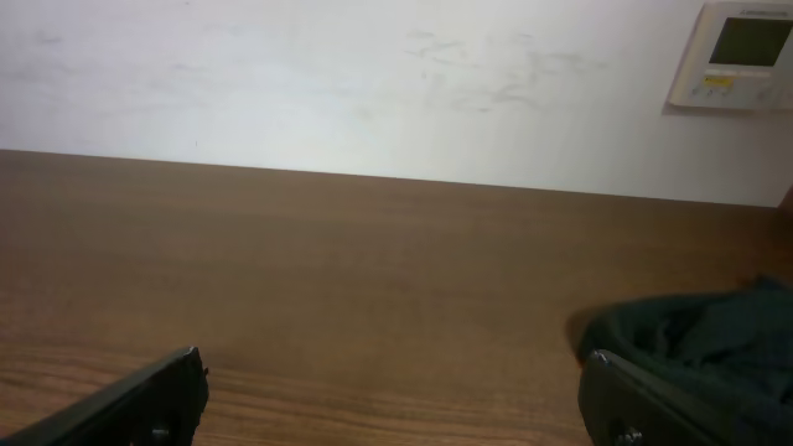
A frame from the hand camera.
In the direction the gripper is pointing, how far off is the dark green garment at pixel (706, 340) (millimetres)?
160
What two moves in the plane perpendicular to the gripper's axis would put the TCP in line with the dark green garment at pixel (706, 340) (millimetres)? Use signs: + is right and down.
(230, 130)
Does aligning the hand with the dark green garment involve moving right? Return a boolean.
true
